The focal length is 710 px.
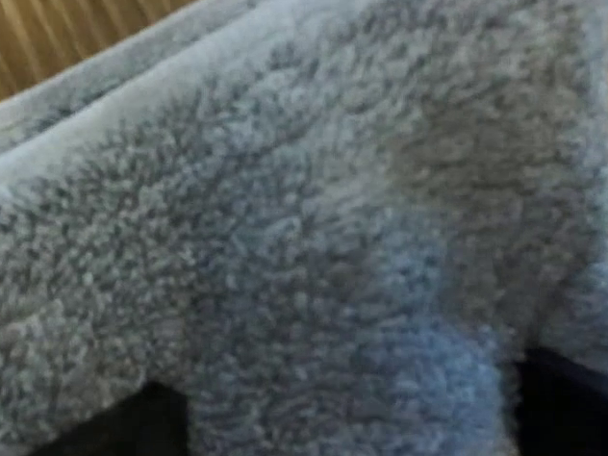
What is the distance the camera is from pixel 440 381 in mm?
141

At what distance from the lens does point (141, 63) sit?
11.9 cm

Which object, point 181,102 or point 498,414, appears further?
point 498,414

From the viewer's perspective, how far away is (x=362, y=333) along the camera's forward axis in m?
0.14

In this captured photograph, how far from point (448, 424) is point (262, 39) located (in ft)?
0.27

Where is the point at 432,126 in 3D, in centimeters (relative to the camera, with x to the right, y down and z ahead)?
(2.2, -1.8, 13.0)

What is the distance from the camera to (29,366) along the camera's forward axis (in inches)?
4.68

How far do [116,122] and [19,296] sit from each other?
3.4 cm

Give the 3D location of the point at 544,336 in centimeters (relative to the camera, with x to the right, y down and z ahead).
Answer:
(4.7, 2.2, 14.7)

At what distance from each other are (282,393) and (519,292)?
50mm

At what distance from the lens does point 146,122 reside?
11.7 centimetres

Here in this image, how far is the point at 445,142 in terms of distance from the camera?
0.13 metres

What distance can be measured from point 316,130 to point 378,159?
13mm

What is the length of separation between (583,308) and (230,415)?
0.07 metres

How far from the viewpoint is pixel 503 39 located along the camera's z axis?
0.13 m

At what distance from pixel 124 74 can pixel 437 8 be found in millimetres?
53

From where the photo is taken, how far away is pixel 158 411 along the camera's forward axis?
12.2cm

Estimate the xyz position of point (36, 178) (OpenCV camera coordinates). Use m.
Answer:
(-0.044, -0.008, 0.113)

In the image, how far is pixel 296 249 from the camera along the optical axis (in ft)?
0.42
